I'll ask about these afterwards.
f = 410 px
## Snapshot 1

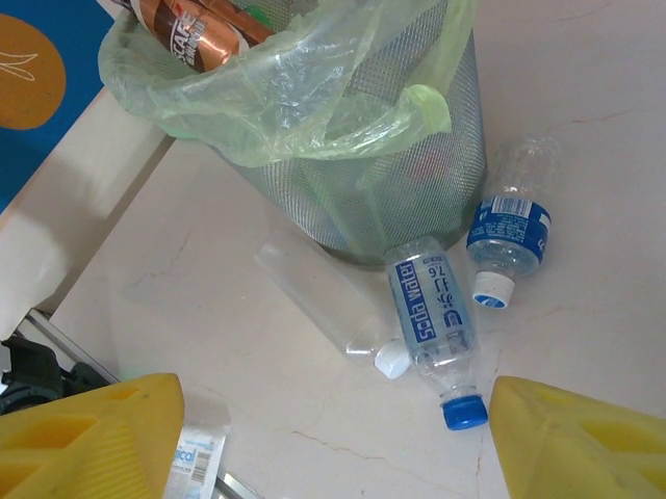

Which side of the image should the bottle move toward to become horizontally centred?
left
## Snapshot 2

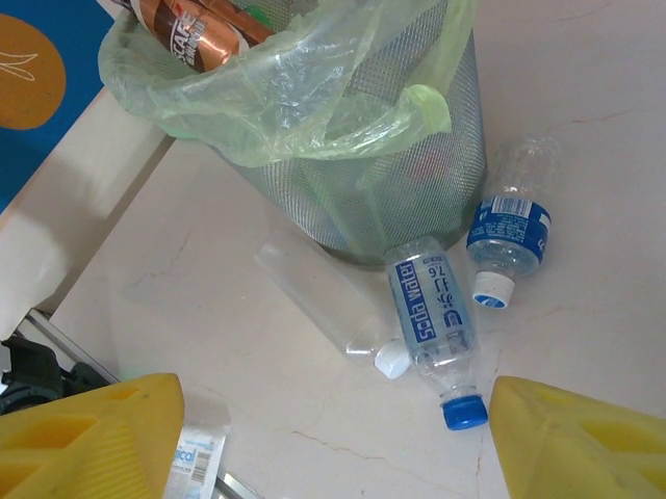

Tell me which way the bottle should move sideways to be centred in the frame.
left
